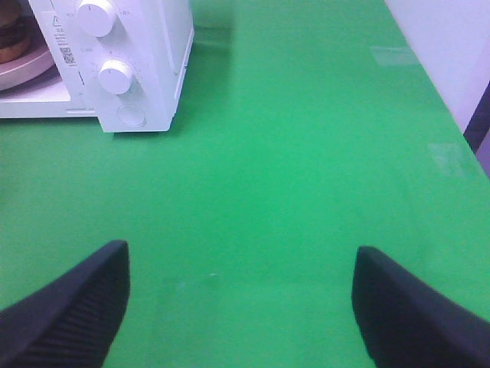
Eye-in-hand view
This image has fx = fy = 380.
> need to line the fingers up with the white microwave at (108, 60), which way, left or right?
Left
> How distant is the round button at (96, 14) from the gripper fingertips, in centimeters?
Approximately 36.2 cm
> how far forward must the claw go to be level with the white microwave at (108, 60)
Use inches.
Approximately 14.1 in
